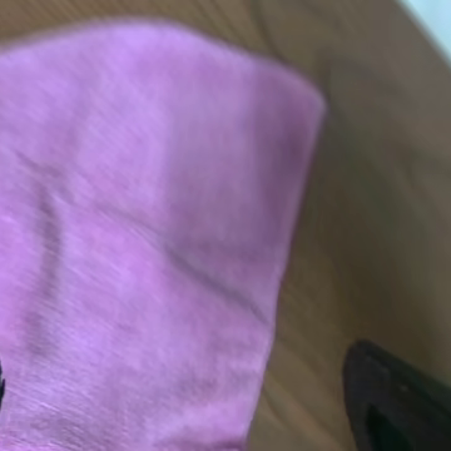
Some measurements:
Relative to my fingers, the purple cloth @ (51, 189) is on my left.
